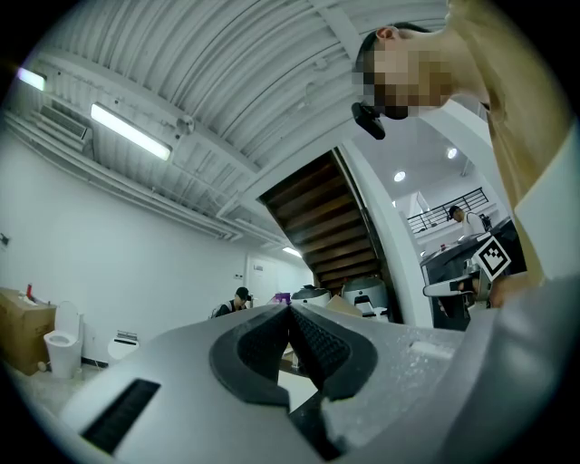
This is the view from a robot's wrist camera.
<question>Please estimate how far the point at (257, 117) lies from the point at (334, 223). Measure in meters. Round it. Answer in JSON.</question>
<answer>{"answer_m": 1.8}</answer>
<question>Please estimate how far the point at (320, 225) lies from the point at (398, 257). Measure in meters. Round it. Answer in JSON.</question>
<answer>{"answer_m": 1.5}</answer>
<question>Please estimate how far the point at (205, 213) lies from the point at (221, 136). Measure in meters. Round it. Answer in JSON.</question>
<answer>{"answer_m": 1.7}</answer>
<question>Does the point at (221, 136) fall at a range of less than 0.6 metres from the camera? Answer in JSON.</question>
<answer>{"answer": false}</answer>
<question>i need the depth for the point at (334, 223)
Measure in meters. Round it. Answer in JSON.</question>
<answer>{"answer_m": 2.1}</answer>
